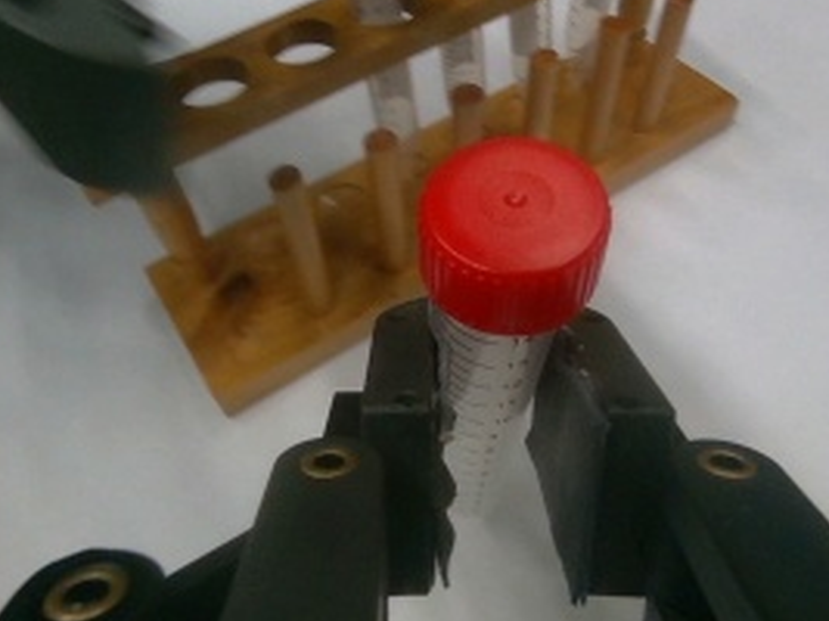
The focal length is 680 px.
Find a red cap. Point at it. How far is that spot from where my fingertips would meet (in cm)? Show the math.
Where the fingertips would meet: at (474, 361), depth: about 11.2 cm
Red cap: at (516, 200), depth: about 6.6 cm
Ahead = object depth - fingertip depth = 6.6 - 11.2 = -4.6 cm
Right of the fingertips: about 0.1 cm
Down from the fingertips: about -1.8 cm
Distance = sqrt(ahead^2 + right^2 + down^2) = sqrt((-4.6)^2 + 0.1^2 + (-1.8)^2) = 4.9 cm
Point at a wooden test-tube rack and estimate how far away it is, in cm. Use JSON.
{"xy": [277, 287], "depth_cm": 23.7}
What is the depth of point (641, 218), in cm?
26.4
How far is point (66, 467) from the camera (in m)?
0.218
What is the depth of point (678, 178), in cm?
27.5
